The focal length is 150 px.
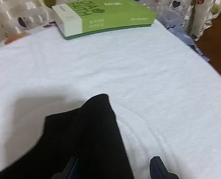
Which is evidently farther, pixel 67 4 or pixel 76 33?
pixel 67 4

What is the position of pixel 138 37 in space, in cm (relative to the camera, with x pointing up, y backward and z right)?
(12.4, -34.0, 6.4)

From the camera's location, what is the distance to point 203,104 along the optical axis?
0.759 feet

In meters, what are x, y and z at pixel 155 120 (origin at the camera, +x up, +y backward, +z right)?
(-0.043, -0.202, 0.063)

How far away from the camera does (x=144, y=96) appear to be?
22.9 cm

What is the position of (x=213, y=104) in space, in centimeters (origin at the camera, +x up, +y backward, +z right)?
(-1.8, -23.6, 19.2)

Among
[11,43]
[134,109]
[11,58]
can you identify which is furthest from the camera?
[11,43]

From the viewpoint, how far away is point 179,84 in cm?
25.4

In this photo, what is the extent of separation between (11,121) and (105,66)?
0.175 m

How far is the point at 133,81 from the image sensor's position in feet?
0.806

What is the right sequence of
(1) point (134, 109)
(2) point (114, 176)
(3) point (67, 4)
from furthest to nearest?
1. (3) point (67, 4)
2. (1) point (134, 109)
3. (2) point (114, 176)

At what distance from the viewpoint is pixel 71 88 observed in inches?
8.87

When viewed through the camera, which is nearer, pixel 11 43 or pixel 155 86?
pixel 155 86

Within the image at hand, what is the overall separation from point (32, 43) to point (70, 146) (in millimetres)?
264

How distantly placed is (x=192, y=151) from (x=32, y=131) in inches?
8.65

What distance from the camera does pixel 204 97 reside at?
242 mm

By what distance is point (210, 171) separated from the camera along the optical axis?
0.510 feet

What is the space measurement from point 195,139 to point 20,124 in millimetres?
250

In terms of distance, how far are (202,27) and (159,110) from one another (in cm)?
78.6

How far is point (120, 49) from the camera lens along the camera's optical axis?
0.990 ft

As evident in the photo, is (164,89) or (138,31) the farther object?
(138,31)

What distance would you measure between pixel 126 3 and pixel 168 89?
0.291 m

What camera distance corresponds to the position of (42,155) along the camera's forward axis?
149 mm
